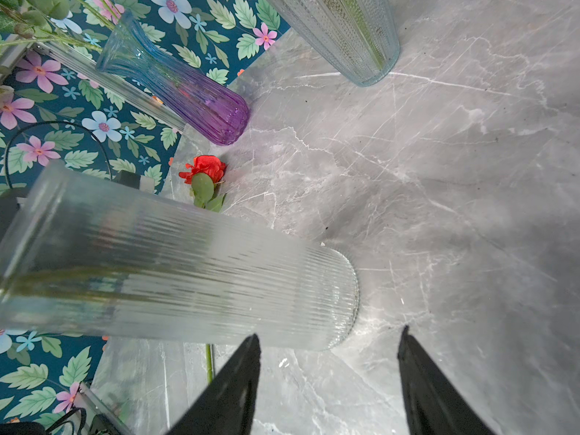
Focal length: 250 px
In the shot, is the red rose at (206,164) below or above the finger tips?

Above

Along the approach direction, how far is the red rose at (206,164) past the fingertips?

Roughly 37.8 centimeters

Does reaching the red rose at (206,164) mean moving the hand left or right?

Left

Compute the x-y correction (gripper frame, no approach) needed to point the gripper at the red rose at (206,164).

Left: 21.5 centimeters / down: 5.2 centimeters

